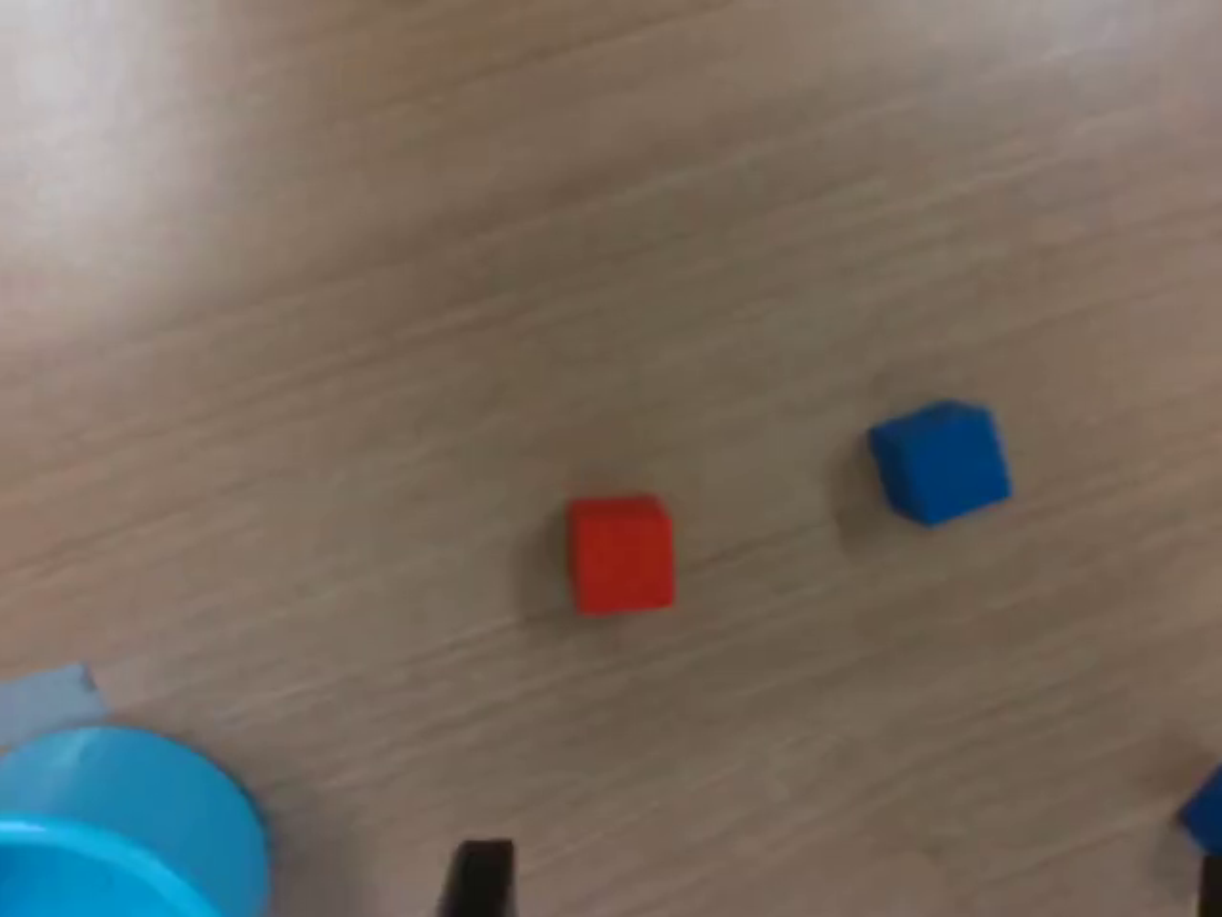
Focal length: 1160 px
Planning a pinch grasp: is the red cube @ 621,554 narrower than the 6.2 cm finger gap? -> yes
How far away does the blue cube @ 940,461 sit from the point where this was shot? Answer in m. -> 0.313 m
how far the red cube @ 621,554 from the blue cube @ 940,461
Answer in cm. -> 8.9 cm
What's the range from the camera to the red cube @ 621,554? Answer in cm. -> 30.1 cm
